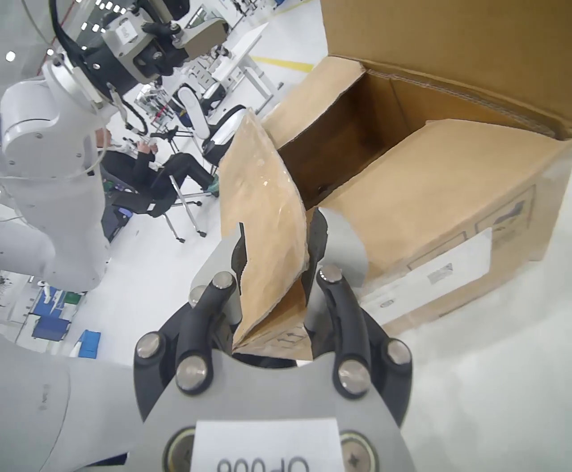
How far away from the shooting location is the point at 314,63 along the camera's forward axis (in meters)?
2.088

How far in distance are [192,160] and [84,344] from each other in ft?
8.260

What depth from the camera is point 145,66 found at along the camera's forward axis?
0.225 meters

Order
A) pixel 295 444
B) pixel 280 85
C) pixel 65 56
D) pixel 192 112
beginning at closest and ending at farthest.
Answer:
1. pixel 295 444
2. pixel 65 56
3. pixel 192 112
4. pixel 280 85

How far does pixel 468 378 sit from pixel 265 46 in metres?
4.943

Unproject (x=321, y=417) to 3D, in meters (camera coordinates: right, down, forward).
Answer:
(0.011, 0.047, 0.052)

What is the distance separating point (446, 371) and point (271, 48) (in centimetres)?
453.0

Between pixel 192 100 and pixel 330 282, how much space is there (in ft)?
7.808

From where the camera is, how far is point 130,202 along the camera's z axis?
170.1 cm

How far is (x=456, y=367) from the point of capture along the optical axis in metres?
0.173

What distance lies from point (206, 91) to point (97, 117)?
455.1cm

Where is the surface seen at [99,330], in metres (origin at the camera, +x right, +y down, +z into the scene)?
(-2.328, 1.268, 2.641)

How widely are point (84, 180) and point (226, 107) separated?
3.965 metres

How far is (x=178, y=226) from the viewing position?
101.88 inches

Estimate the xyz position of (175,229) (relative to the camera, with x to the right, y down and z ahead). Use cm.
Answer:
(-127.3, -1.8, 258.7)

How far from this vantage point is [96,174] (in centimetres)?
30.9

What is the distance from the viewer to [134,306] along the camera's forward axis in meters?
2.337

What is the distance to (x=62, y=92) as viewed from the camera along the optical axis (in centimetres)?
20.5

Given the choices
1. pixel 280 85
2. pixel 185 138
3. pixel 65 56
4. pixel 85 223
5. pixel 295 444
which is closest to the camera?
pixel 295 444

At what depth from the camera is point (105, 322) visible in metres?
2.624

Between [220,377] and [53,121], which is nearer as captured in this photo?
[220,377]

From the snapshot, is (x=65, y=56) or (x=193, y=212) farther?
(x=193, y=212)

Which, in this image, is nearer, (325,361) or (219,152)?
(325,361)
